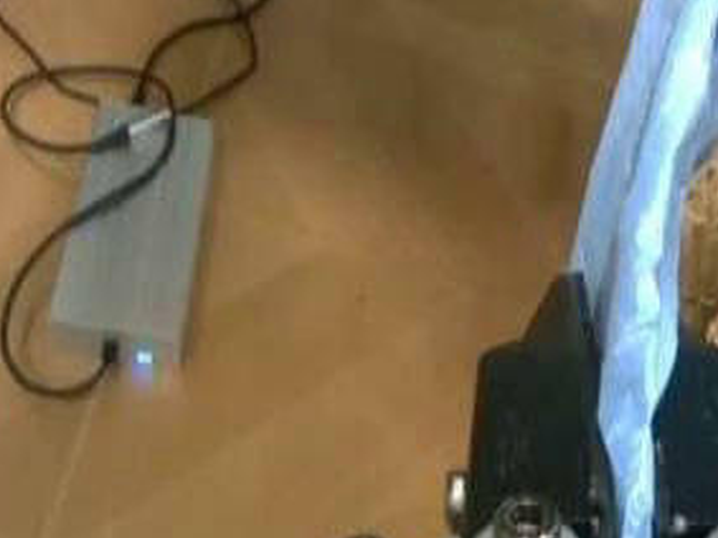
Q: Need the farther of the surface at 549,252 and the surface at 531,59 from the camera.
a. the surface at 549,252 b. the surface at 531,59
A: b
Q: Depth estimate for the surface at 460,366, please.
a. 53.6cm b. 27.1cm c. 105.9cm d. 13.7cm
A: c
Q: how far the surface at 356,341 from the surface at 549,252
a. 30.7cm b. 14.2cm c. 143.5cm d. 66.4cm
A: a
Q: What distance separates the surface at 52,524 from the camera?
a. 45.9cm b. 92.0cm c. 22.9cm
A: b
Q: Find the distance between the surface at 541,148 and the camera.
a. 126.2cm b. 251.5cm c. 999.6cm d. 501.4cm
A: a
Q: Report the depth value at the surface at 84,24.
a. 123.8cm b. 65.7cm
A: a
